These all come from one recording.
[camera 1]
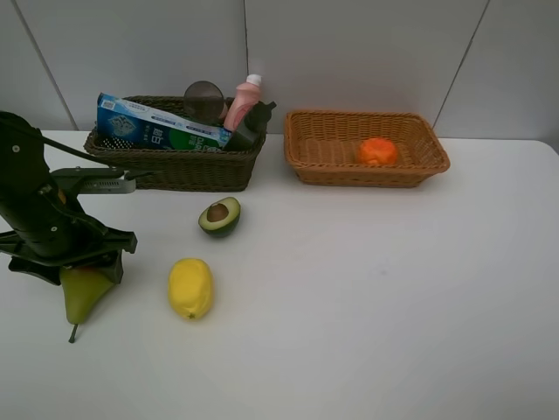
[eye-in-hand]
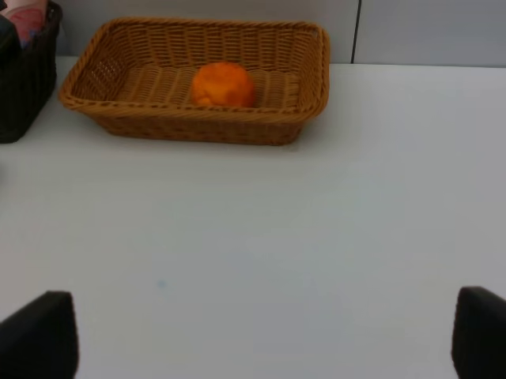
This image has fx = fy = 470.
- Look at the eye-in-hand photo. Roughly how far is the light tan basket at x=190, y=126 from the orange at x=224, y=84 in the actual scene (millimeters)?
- Around 60 millimetres, point to point.
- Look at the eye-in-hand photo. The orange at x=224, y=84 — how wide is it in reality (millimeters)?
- Maybe 72 millimetres.
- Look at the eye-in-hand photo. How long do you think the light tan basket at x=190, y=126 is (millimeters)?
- 297 millimetres.
